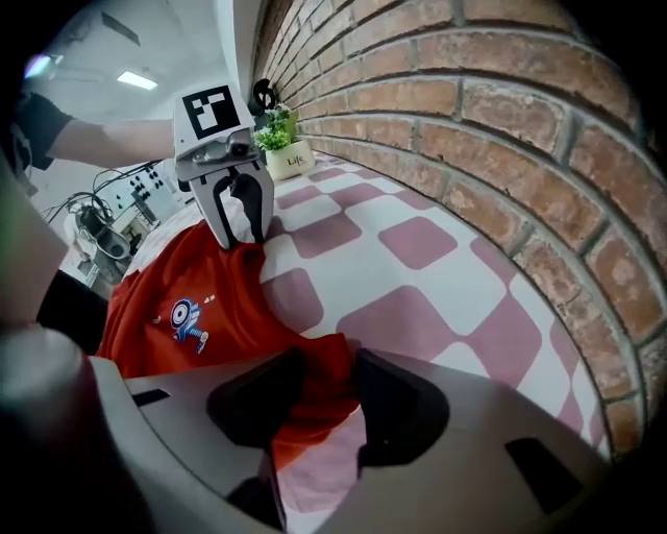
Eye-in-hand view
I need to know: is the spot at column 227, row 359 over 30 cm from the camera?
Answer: no
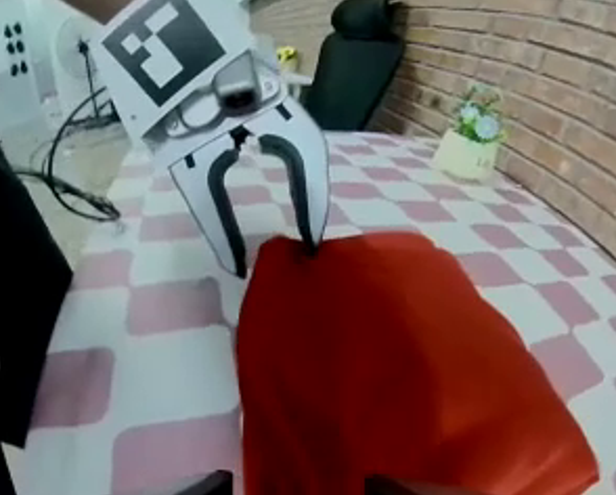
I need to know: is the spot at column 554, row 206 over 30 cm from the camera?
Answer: yes
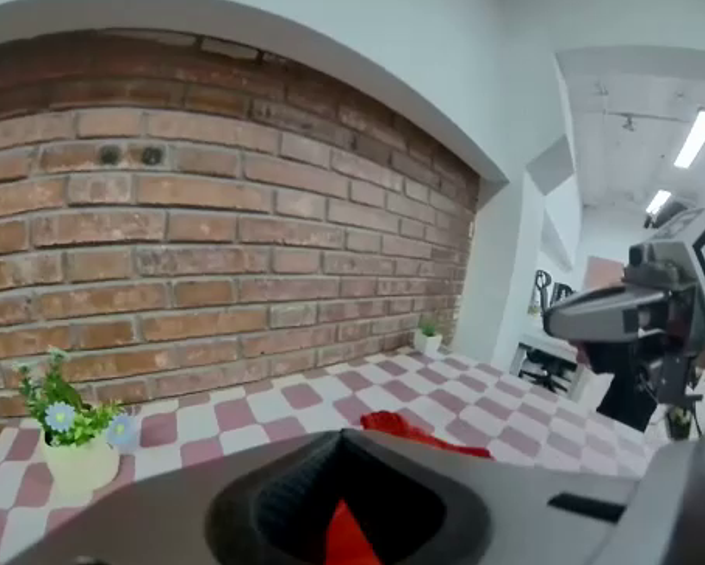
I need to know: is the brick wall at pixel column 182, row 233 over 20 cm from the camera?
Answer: yes
